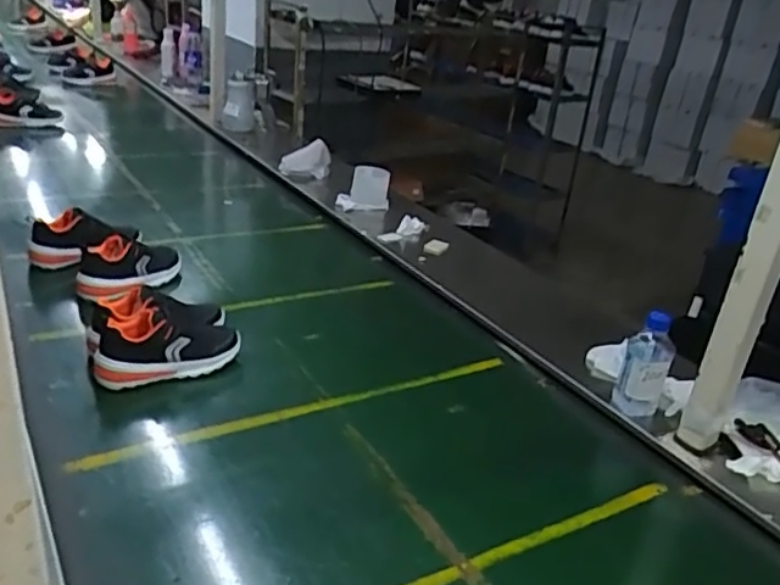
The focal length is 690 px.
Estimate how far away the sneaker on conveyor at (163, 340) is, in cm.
109.7
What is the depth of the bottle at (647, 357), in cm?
105.1
